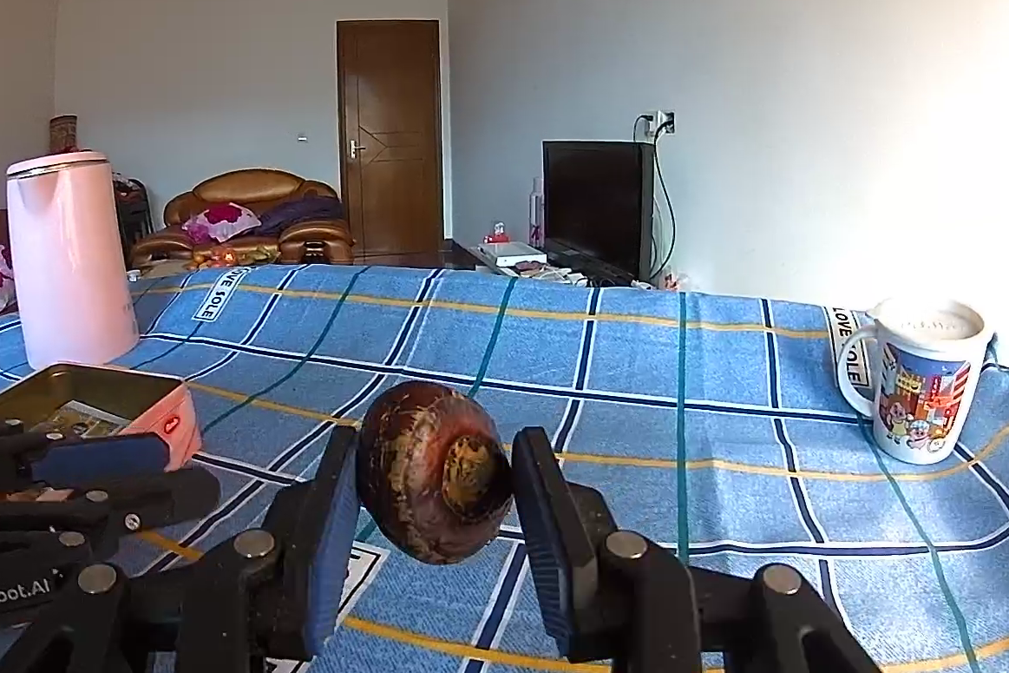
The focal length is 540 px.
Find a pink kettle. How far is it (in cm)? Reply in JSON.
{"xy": [63, 228], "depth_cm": 42.1}
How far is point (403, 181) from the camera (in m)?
4.53
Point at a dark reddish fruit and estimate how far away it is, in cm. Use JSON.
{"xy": [429, 459], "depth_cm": 10.5}
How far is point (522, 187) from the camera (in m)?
2.98
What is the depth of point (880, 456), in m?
0.26
